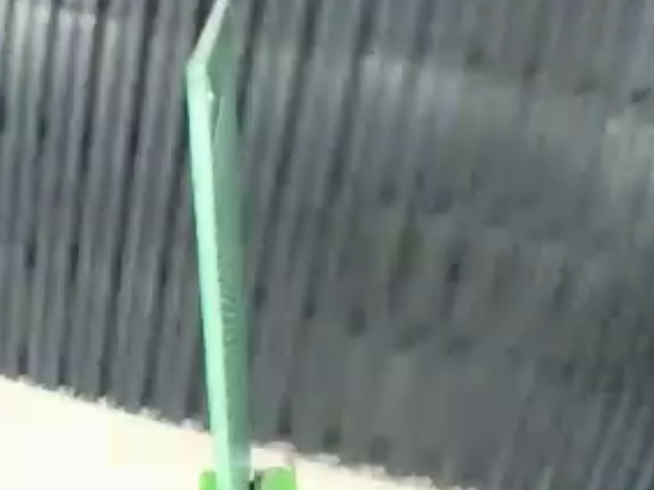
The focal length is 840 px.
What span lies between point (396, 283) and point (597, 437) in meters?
0.08

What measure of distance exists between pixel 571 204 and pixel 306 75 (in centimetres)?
8.7

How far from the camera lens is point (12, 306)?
276 mm

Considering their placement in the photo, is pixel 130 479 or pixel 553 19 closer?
pixel 553 19

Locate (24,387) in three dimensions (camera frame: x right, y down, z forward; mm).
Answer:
(-114, 53, 299)

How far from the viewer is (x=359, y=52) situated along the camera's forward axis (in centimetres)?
24.1

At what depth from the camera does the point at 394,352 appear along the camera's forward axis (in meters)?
0.26

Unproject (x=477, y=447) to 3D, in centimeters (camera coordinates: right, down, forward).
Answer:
(5.0, 6.6, 26.6)

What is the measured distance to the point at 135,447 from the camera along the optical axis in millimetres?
298

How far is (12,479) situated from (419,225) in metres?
0.20

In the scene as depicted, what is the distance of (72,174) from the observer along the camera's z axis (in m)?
0.26

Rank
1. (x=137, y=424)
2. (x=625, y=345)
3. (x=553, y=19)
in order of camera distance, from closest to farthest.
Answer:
(x=553, y=19) < (x=625, y=345) < (x=137, y=424)

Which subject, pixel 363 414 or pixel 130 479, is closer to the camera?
pixel 363 414

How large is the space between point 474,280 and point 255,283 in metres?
0.07

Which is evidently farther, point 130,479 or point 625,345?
point 130,479

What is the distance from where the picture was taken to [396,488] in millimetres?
282

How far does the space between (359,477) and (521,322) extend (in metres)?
0.08

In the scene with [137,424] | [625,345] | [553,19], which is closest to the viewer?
[553,19]

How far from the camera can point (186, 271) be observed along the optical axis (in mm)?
264

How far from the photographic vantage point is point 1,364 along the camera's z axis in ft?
0.93

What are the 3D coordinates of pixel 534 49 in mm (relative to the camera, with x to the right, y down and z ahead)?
(60, -56, 233)

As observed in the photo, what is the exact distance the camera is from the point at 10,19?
9.91 inches

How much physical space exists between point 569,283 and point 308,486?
11.6cm
